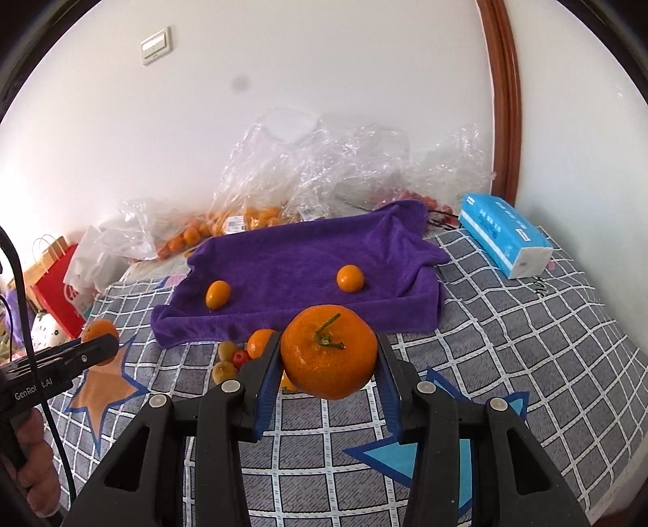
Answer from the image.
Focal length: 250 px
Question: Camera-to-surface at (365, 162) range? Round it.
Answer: roughly 37 cm

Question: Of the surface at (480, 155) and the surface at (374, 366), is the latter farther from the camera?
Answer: no

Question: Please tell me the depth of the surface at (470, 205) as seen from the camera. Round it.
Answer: roughly 34 cm

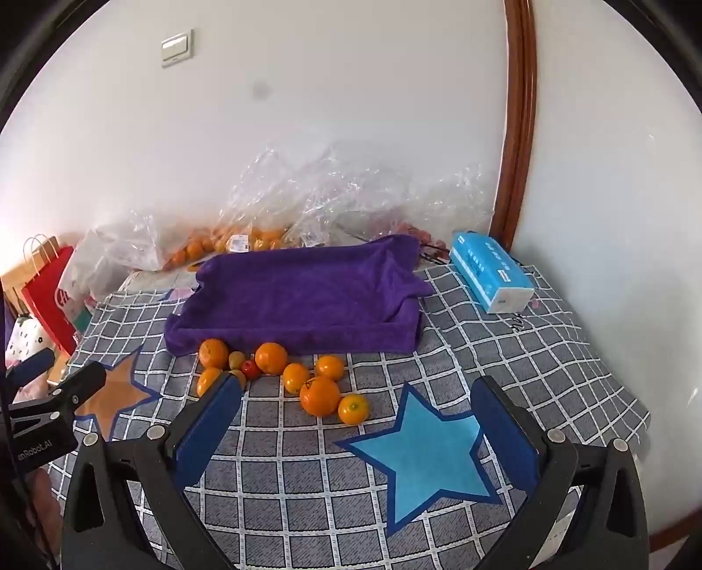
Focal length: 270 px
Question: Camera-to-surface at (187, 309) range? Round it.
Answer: roughly 34 cm

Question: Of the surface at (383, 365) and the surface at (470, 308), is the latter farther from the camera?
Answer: yes

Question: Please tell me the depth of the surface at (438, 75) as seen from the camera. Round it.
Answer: roughly 43 cm

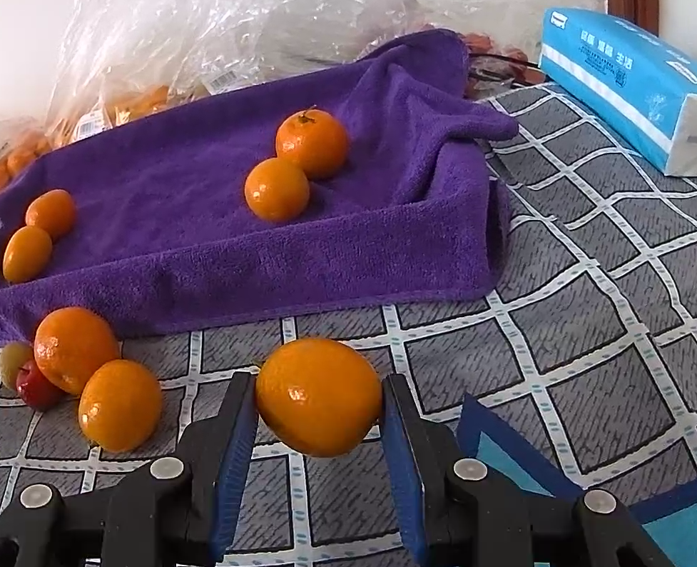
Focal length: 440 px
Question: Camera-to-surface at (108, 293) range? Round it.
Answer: roughly 17 cm

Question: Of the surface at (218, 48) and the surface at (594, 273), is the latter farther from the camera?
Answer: no

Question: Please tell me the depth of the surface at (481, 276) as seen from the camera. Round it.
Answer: roughly 17 cm

